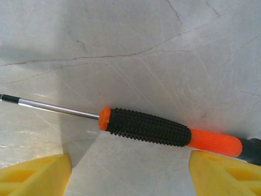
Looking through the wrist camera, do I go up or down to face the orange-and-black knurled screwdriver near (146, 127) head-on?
up
